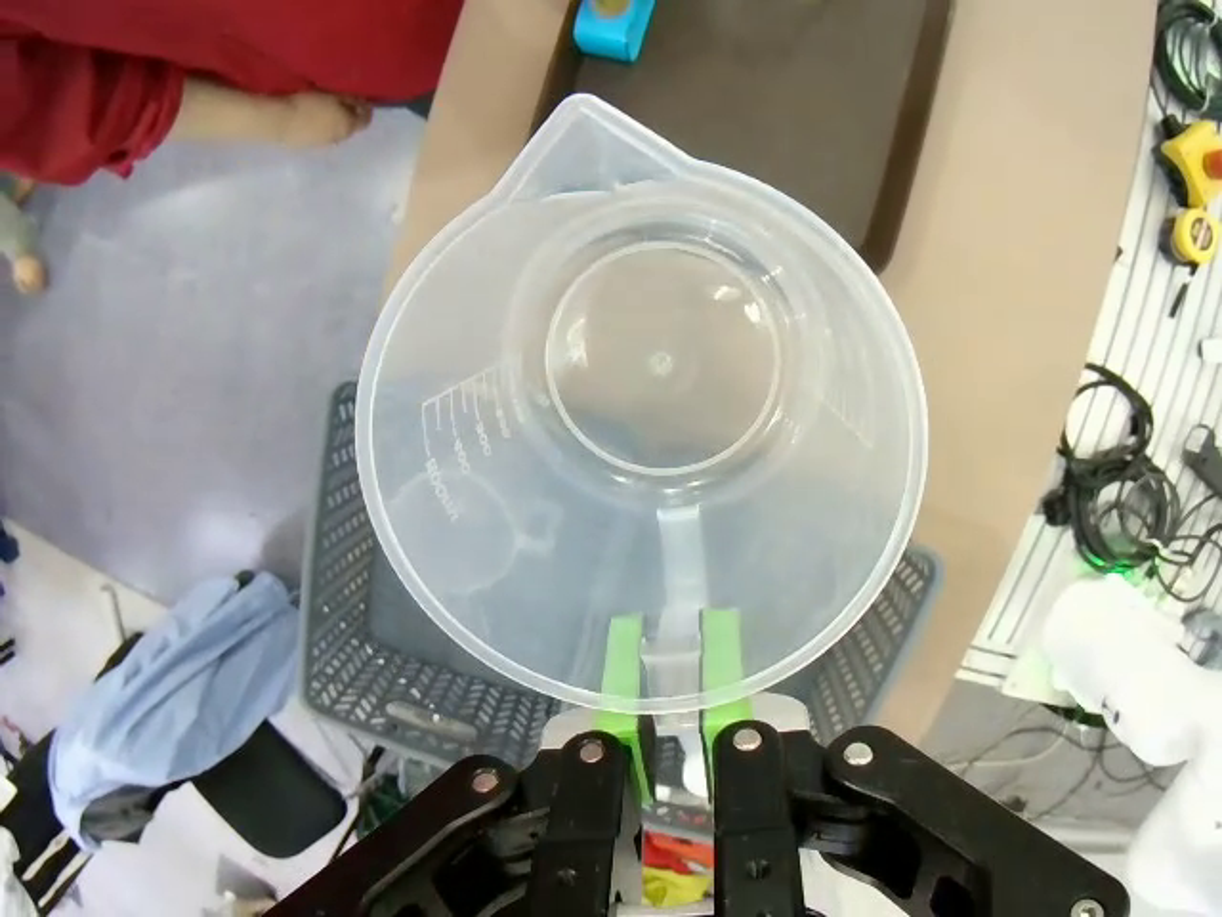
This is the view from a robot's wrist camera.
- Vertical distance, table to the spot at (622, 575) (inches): 16.1
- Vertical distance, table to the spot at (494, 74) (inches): 0.0
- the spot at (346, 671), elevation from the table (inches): 2.7
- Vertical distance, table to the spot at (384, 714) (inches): 3.7
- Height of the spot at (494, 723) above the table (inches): 2.3
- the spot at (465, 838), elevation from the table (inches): 19.0
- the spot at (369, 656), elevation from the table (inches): 1.2
